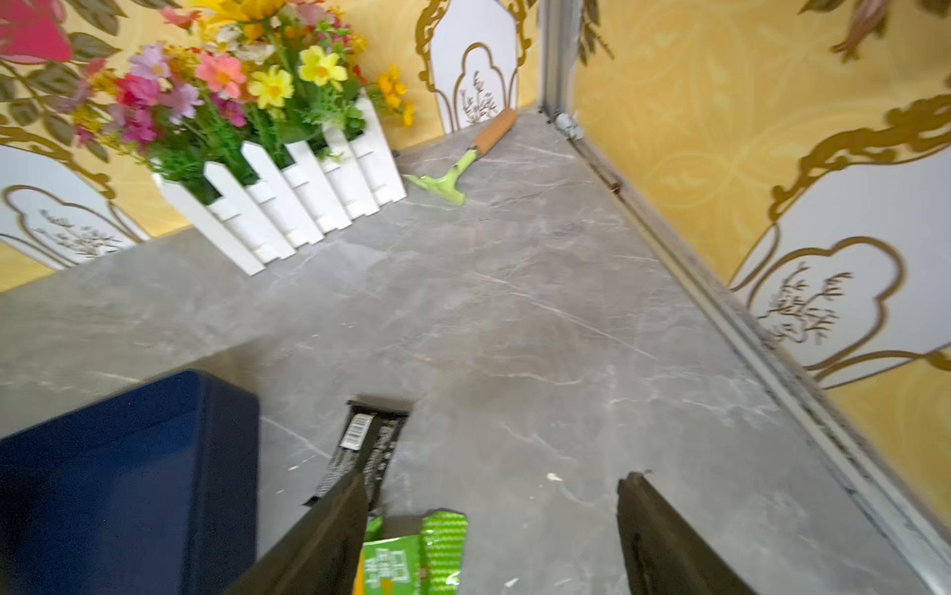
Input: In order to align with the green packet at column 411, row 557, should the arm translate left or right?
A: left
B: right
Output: A: left
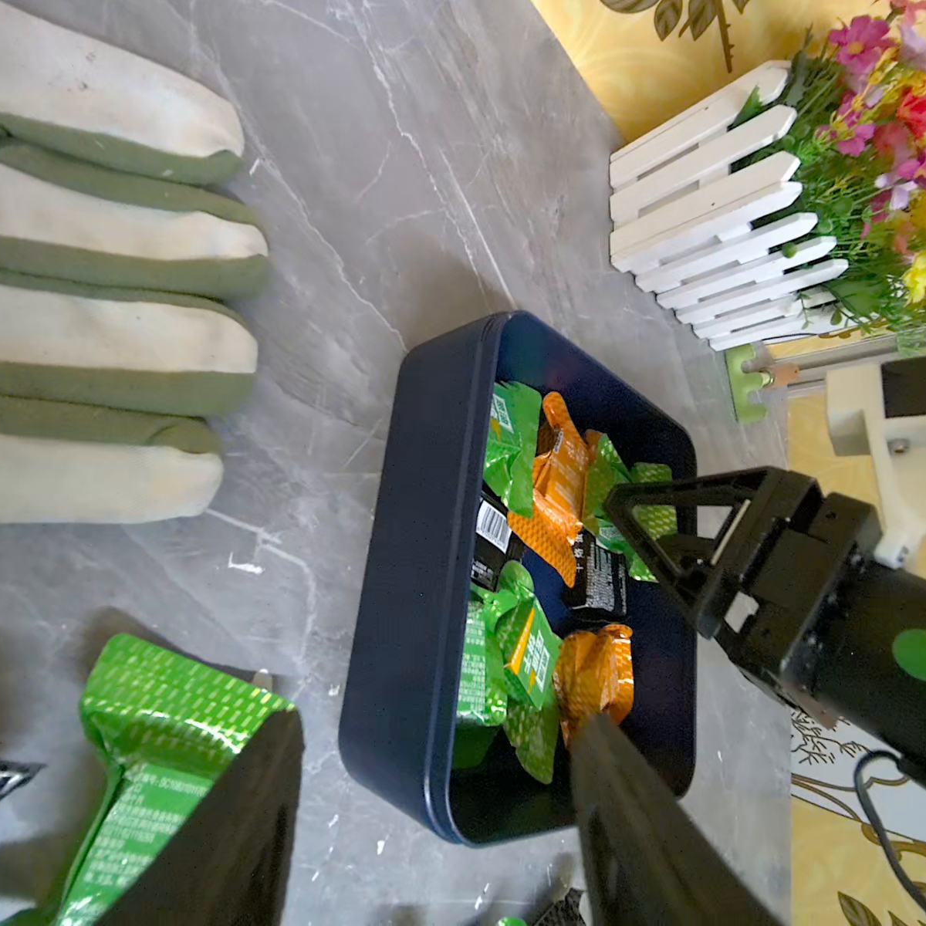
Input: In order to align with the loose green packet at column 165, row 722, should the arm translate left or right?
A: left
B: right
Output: A: left
